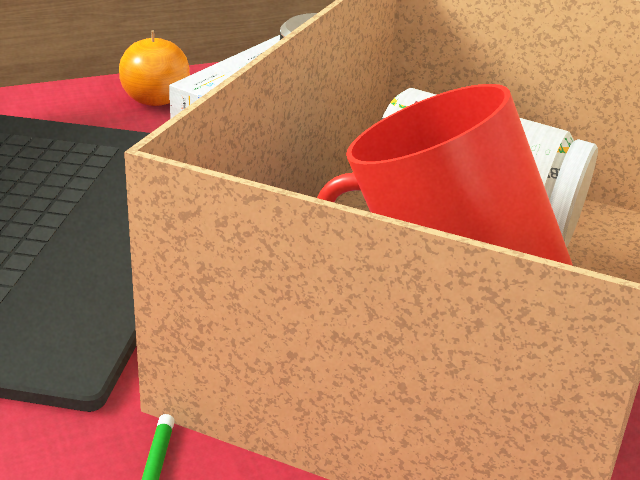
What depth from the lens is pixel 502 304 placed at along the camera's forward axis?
0.462m

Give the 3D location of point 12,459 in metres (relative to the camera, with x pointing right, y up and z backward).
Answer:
(-0.169, -0.120, -0.566)

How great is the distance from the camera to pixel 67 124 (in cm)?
88.9

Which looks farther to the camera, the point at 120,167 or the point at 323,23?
the point at 120,167

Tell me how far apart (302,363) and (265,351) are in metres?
0.021

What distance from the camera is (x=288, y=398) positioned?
54.7 centimetres

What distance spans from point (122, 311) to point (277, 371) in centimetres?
16.4

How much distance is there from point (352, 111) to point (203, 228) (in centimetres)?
30.6

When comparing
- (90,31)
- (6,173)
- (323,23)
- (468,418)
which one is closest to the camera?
(468,418)

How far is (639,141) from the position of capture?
2.603 feet

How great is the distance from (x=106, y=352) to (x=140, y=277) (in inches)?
3.88

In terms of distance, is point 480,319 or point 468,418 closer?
point 480,319

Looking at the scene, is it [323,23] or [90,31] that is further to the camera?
[90,31]

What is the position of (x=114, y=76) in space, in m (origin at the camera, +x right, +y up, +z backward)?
(-0.201, 0.160, -1.008)

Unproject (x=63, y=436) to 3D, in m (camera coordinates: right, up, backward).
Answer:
(-0.145, -0.111, -0.583)

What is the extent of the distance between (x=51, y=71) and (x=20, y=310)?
57.1cm

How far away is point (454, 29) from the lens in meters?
0.813

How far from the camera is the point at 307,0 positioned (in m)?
1.248

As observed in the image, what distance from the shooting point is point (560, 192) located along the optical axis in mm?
626

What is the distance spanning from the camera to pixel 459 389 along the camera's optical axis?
0.495m

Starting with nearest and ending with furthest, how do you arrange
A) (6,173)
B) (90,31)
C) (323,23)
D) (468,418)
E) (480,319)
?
(480,319) < (468,418) < (323,23) < (6,173) < (90,31)

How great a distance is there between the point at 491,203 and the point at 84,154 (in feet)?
1.417

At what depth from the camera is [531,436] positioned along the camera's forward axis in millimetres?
491
